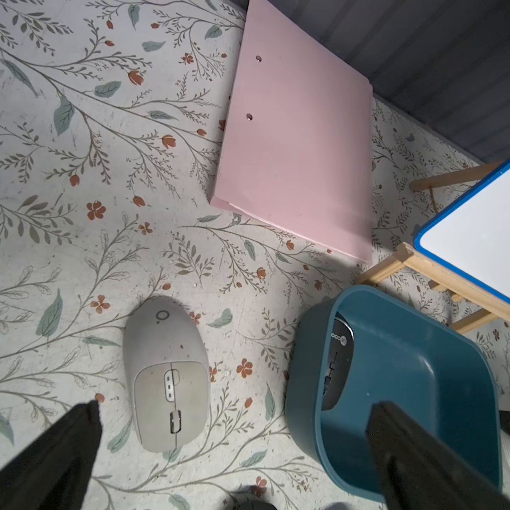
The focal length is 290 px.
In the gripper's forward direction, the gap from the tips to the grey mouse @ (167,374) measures 91 millimetres.
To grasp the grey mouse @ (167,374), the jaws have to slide left.
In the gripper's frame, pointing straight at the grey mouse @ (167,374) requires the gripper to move down.
